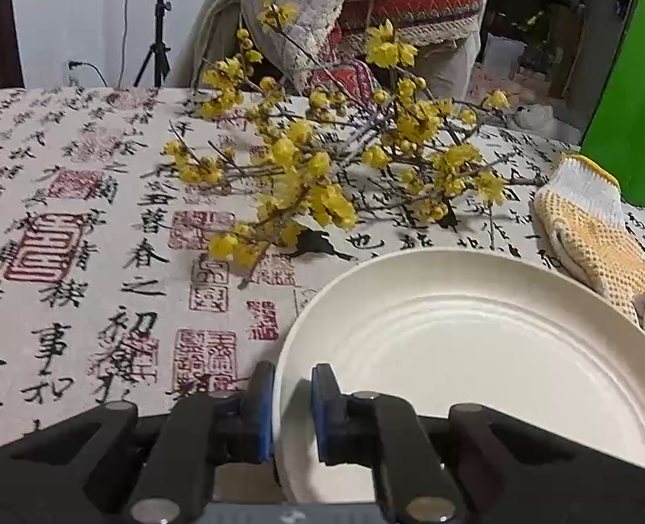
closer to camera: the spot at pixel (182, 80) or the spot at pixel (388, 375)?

The spot at pixel (388, 375) sits closer.

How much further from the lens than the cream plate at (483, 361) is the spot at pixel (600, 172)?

The spot at pixel (600, 172) is 0.132 metres farther back.

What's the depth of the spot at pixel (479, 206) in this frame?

That's 0.328 metres.

